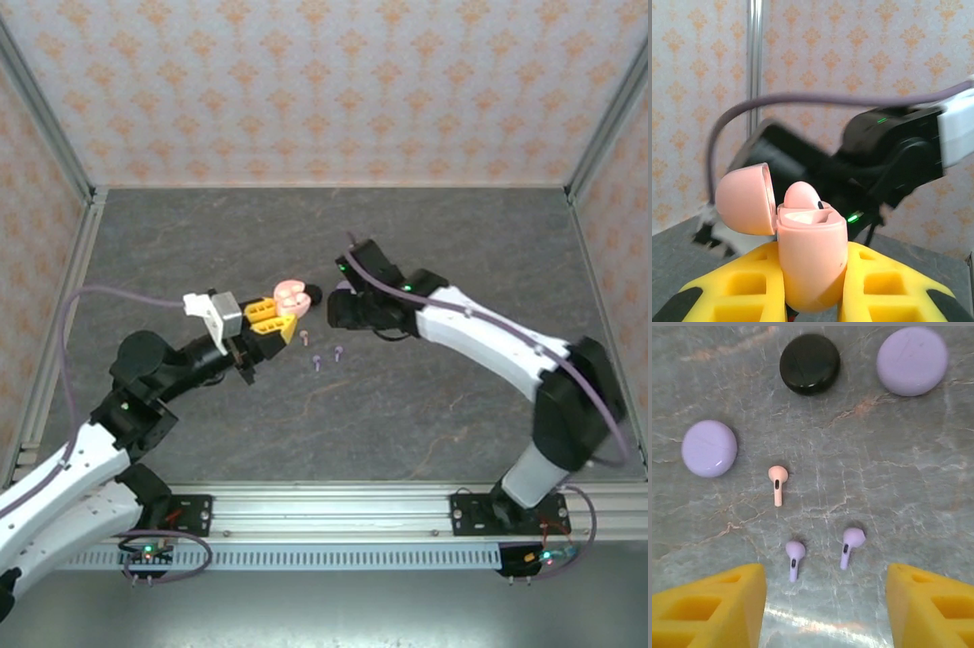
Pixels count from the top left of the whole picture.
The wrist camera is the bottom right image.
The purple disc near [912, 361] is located 166 millimetres from the end effector's fingertips.
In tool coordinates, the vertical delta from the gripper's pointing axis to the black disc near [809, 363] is 45 millimetres up.
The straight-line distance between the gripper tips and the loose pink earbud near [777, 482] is 147 millimetres.
